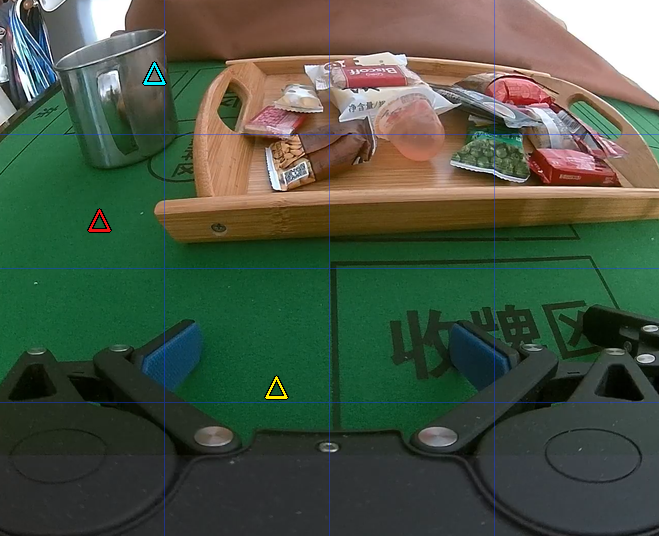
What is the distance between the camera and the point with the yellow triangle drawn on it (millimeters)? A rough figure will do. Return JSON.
{"estimate_mm": 145}

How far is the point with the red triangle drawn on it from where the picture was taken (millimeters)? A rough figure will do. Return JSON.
{"estimate_mm": 212}

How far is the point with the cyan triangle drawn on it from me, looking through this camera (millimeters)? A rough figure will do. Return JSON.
{"estimate_mm": 227}

